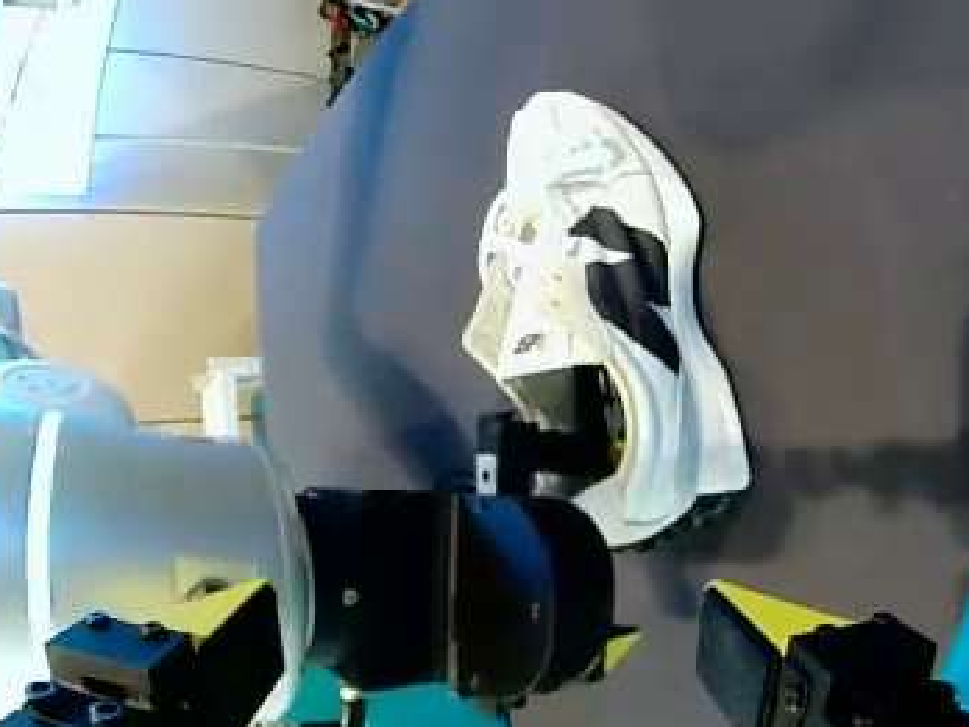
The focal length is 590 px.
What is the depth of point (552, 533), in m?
0.17
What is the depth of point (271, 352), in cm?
102.6
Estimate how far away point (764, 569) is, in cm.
29.5
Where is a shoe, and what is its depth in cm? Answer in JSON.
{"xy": [591, 229], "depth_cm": 31.0}
